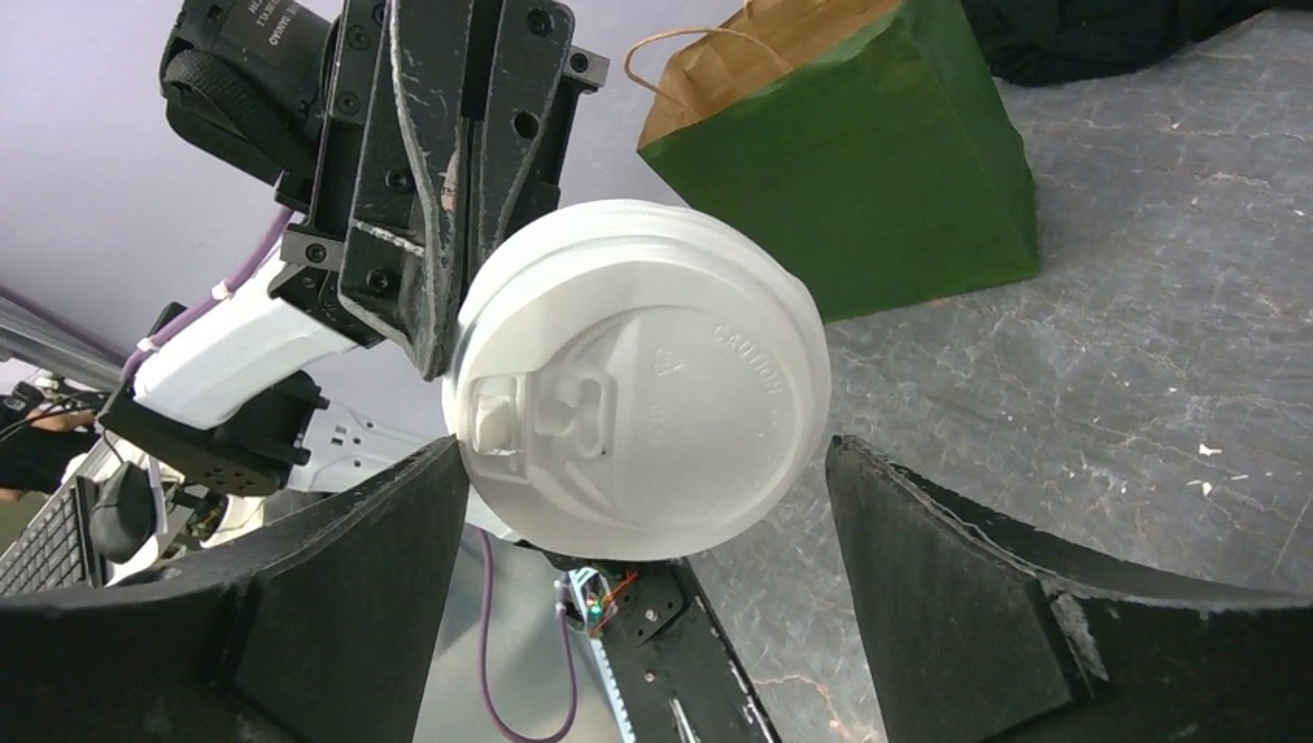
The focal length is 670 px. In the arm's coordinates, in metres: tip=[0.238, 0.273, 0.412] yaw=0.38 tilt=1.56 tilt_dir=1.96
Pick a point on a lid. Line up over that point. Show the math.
Lid: at (635, 386)
Going straight down, the gripper lands at: (646, 449)
Error right in the picture: about 0.009 m
Error up in the picture: about 0.004 m
Picture right, in the arm's axes = (cos(yaw), sin(yaw)) = (cos(0.38), sin(0.38)) = (0.929, 0.371)
Picture up, in the arm's axes = (-sin(yaw), cos(yaw)) = (-0.371, 0.929)
Move = error right * picture right + error up * picture up = 0.009 * (0.929, 0.371) + 0.004 * (-0.371, 0.929) = (0.007, 0.007) m
New position = tip + move = (0.238, 0.273) + (0.007, 0.007) = (0.245, 0.280) m
Distance to move = sqrt(0.007^2 + 0.007^2) = 0.010 m
Lined up before the move (within 0.02 m)? 0.010 < 0.02, so yes
